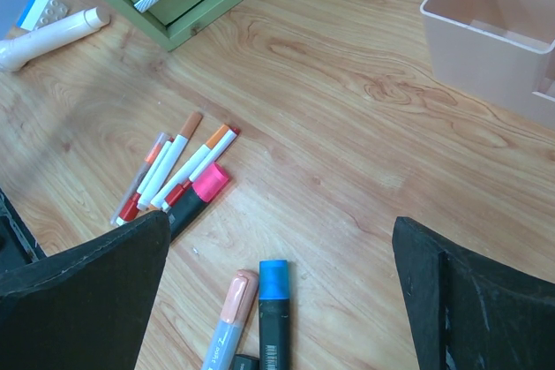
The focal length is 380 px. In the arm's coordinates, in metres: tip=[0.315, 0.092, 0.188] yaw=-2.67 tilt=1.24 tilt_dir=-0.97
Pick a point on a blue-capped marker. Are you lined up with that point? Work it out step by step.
Blue-capped marker: at (272, 320)
Where the gripper would land, going straight down: (371, 266)
Offset right in the image: about -0.081 m
Offset up in the image: about -0.040 m
Image right, in the arm's axes = (cos(yaw), sin(yaw)) = (cos(-2.67), sin(-2.67)) = (-0.891, -0.454)
Image up, in the arm's axes = (-sin(yaw), cos(yaw)) = (0.454, -0.891)
Move = offset right * image right + offset up * image up = -0.081 * (-0.891, -0.454) + (-0.040) * (0.454, -0.891) = (0.054, 0.072) m
Goal = tip + move = (0.315, 0.092) + (0.054, 0.072) = (0.369, 0.164) m
Distance to move = sqrt(0.054^2 + 0.072^2) = 0.090 m
Lined up (within 0.02 m)? 0.090 >= 0.02, so no
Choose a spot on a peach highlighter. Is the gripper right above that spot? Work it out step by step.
Peach highlighter: at (229, 328)
Where the gripper would land, going straight down: (371, 266)
Offset right in the image: about -0.122 m
Offset up in the image: about -0.048 m
Image right, in the arm's axes = (cos(yaw), sin(yaw)) = (cos(-2.67), sin(-2.67)) = (-0.891, -0.454)
Image up, in the arm's axes = (-sin(yaw), cos(yaw)) = (0.454, -0.891)
Move = offset right * image right + offset up * image up = -0.122 * (-0.891, -0.454) + (-0.048) * (0.454, -0.891) = (0.087, 0.098) m
Goal = tip + move = (0.315, 0.092) + (0.087, 0.098) = (0.402, 0.190) m
Distance to move = sqrt(0.087^2 + 0.098^2) = 0.131 m
Lined up (within 0.02 m)? 0.131 >= 0.02, so no
